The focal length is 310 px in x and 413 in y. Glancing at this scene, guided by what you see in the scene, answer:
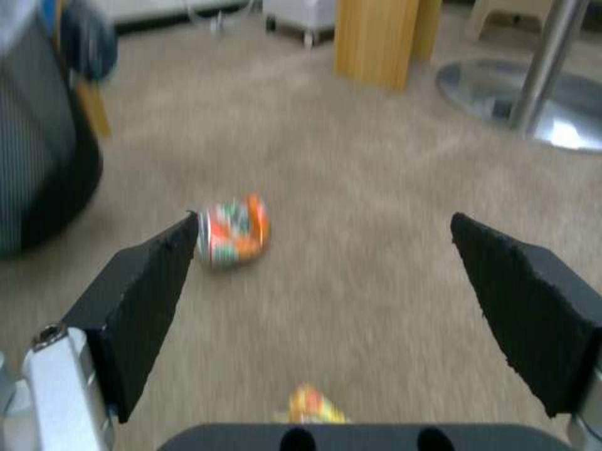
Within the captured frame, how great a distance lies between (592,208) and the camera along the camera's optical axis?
0.577 m

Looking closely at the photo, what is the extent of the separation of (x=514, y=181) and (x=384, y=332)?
452 mm

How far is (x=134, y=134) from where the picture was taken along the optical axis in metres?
0.683

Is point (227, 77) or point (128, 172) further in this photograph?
point (227, 77)

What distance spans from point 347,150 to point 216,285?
0.390 m

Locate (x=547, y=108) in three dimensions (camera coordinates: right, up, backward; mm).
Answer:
(713, 253, -865)

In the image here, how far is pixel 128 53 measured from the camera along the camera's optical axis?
1047mm

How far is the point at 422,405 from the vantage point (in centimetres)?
32.6

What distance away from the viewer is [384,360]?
0.358 meters

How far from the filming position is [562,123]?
0.809 meters

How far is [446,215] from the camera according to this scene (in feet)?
1.770

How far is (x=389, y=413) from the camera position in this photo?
320 mm

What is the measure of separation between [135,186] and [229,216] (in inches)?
8.88

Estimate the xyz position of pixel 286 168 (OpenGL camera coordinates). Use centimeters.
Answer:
(-3.0, 8.6, -61.1)

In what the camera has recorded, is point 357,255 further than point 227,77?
No

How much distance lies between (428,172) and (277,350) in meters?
0.444
